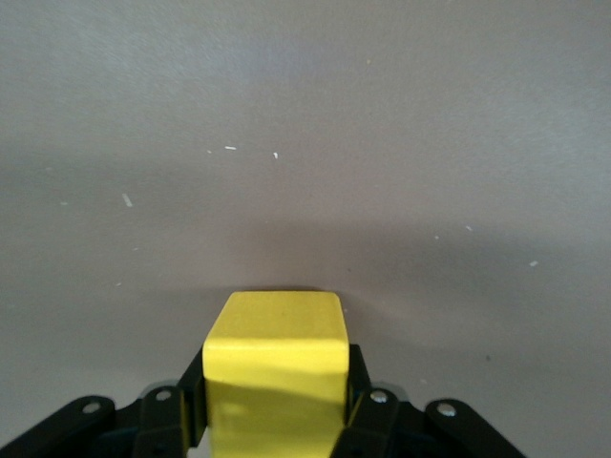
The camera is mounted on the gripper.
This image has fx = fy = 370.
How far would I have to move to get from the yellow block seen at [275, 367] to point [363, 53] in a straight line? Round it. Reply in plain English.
Between the yellow block seen at [275, 367] and point [363, 53], the distance is 13 cm.

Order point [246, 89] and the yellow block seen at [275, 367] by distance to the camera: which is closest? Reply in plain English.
In the comparison between point [246, 89] and the yellow block seen at [275, 367], the closer to the camera is the yellow block seen at [275, 367].

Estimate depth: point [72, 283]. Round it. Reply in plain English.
In this image, the depth of point [72, 283] is roughly 18 cm.

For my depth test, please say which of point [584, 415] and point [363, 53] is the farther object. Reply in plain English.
For point [584, 415] versus point [363, 53], the deeper object is point [584, 415].

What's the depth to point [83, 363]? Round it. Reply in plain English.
Looking through the camera, point [83, 363] is about 19 cm away.

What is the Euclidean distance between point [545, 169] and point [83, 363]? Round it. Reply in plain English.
Measured in 3D, the distance from point [545, 169] to point [83, 363] is 24 cm.

